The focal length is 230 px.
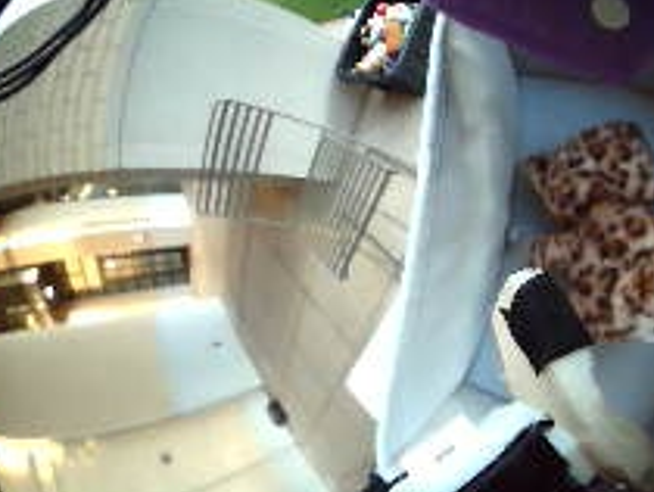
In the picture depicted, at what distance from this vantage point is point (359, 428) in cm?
148.0

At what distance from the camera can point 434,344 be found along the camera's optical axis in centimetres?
13.0

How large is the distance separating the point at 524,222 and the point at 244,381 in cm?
358.3

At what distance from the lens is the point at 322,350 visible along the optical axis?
174.4 cm

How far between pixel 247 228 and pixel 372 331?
196.3cm

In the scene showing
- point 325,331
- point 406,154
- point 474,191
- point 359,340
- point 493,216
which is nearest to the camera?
point 474,191

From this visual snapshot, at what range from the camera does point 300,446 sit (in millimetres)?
2329

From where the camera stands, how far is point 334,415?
1.708 meters

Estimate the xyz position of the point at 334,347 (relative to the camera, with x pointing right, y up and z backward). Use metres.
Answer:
(0.047, -0.733, -1.619)

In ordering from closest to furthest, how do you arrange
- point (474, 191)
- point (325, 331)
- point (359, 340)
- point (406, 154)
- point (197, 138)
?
1. point (474, 191)
2. point (197, 138)
3. point (406, 154)
4. point (359, 340)
5. point (325, 331)

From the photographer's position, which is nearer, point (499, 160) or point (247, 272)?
point (499, 160)

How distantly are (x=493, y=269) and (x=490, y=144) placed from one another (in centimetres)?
10.0

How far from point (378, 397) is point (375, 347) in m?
0.089

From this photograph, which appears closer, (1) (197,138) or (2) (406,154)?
(1) (197,138)

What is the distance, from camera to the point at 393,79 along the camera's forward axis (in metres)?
0.866

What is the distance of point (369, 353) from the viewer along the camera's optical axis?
0.329 meters

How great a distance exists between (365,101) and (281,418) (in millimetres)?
3302

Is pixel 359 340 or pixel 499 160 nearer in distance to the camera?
pixel 499 160

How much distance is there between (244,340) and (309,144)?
303.9cm

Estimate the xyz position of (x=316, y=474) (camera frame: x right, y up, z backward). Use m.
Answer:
(-0.213, -2.726, -2.065)

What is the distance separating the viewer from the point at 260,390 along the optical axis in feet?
9.429

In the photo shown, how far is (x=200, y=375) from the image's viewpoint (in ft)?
9.108

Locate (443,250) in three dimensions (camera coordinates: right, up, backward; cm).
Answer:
(5.9, -0.2, -11.2)
